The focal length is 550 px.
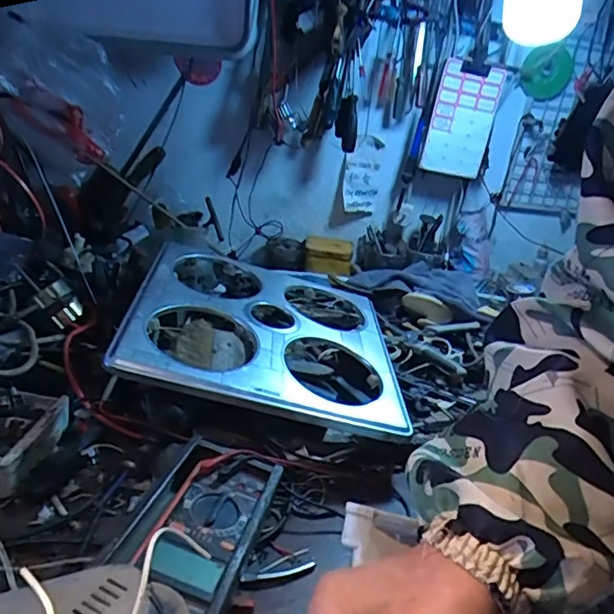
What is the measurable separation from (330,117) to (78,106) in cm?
43.5

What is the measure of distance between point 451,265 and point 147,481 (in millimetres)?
786

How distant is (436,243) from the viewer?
3.761 ft

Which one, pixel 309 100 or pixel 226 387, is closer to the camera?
pixel 226 387

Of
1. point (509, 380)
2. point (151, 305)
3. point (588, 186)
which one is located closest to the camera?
point (588, 186)

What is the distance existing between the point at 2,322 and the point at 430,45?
873 millimetres

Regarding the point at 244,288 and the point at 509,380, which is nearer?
the point at 509,380

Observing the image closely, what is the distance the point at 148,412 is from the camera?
0.667m

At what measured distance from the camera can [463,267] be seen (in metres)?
1.129

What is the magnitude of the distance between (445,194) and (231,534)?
0.875 meters

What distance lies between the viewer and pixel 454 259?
114.9 cm

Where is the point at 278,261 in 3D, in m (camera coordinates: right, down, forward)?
(-0.058, -0.094, 1.142)

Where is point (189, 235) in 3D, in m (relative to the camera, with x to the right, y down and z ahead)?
(-0.199, -0.121, 0.933)

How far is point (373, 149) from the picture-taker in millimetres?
1122

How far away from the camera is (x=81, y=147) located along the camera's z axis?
33.57 inches

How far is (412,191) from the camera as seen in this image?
1.133 m

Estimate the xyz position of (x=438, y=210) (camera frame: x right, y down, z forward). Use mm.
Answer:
(278, -203, 1158)

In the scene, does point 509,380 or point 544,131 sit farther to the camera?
point 544,131

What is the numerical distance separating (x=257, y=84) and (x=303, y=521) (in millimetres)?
780

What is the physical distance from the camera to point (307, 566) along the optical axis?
1.701 ft

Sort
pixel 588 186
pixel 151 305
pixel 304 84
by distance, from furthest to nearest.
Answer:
pixel 304 84 → pixel 151 305 → pixel 588 186

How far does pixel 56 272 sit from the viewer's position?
821 mm

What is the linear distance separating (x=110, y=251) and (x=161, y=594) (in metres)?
0.668
